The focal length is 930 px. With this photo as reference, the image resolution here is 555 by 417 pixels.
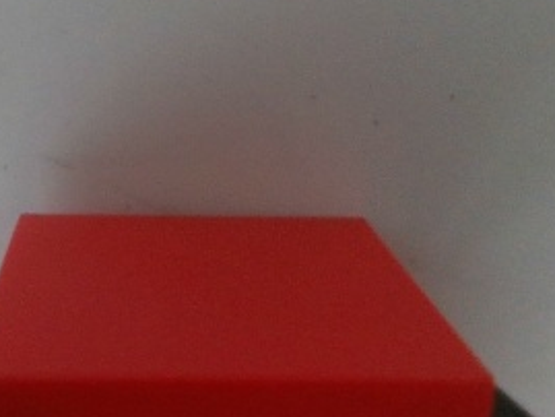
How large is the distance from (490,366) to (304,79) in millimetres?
49

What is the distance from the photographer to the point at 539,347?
139 millimetres

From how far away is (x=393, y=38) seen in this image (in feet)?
0.42

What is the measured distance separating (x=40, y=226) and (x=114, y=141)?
0.052 feet

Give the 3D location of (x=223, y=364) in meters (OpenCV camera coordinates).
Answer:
(-0.005, 0.015, 0.093)

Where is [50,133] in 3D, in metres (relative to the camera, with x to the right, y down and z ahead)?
(-0.032, -0.011, 0.129)

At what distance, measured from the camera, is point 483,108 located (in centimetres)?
13.0

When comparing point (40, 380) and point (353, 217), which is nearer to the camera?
point (40, 380)

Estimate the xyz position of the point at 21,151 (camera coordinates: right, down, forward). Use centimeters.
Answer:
(-3.6, -0.8, 13.0)

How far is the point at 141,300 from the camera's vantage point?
0.10 metres

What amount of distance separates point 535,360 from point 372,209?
3.1cm

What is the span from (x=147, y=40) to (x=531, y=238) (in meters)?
0.06

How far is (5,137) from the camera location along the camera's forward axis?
0.424 ft

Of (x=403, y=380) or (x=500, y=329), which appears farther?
(x=500, y=329)

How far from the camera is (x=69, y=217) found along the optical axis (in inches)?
5.20

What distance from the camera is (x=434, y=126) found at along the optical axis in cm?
13.1

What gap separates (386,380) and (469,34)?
5.5 cm

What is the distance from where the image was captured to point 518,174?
0.436 feet

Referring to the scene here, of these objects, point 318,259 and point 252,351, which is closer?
point 252,351

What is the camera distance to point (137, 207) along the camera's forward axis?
13.3 centimetres
